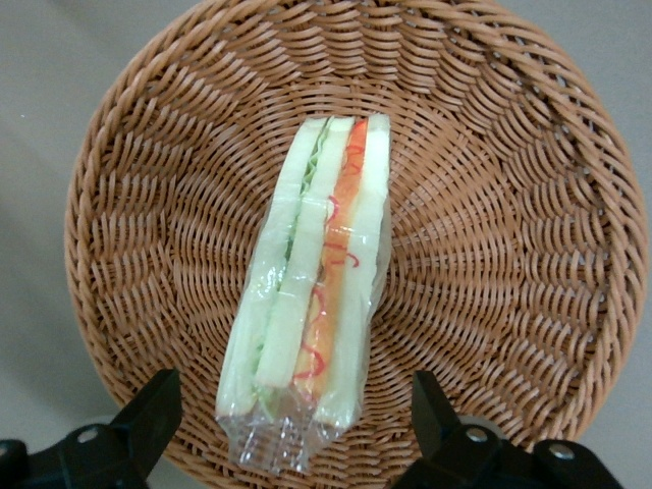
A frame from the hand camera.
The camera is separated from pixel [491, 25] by 16.8 centimeters.
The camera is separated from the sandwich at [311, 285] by 14.6 centimeters.
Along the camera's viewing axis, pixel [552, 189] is 19.5 centimeters out.
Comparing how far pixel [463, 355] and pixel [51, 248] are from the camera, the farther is pixel [51, 248].
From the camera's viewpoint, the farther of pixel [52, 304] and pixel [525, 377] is pixel [52, 304].
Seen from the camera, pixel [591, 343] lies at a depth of 19.0 centimeters.
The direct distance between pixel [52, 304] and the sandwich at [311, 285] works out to 24.5 centimeters.
